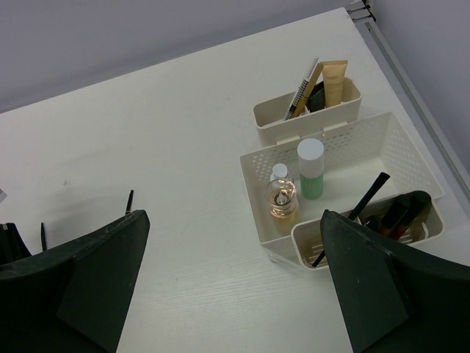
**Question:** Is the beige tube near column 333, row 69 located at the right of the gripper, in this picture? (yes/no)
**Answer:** Yes

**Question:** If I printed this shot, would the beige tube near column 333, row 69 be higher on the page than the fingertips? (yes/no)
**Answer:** Yes

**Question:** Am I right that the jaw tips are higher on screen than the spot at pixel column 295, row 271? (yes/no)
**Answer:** Yes

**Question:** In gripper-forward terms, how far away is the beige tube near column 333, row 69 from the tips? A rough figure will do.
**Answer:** 9 inches

